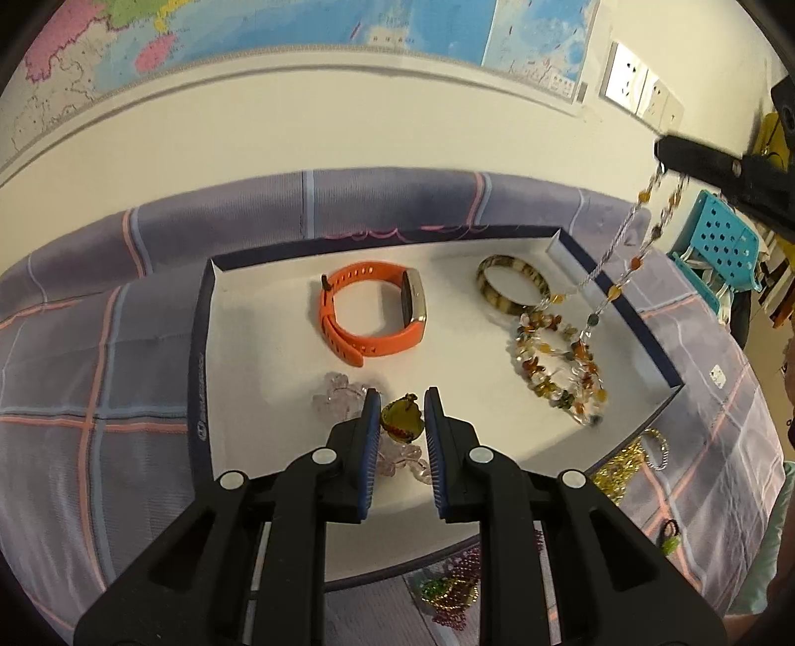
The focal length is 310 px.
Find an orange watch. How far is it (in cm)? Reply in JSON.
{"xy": [352, 348], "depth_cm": 15.7}
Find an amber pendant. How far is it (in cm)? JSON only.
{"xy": [401, 418], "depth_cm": 12.7}
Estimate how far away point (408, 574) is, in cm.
10.0
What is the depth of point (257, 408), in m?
0.139
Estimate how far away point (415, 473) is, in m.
0.131
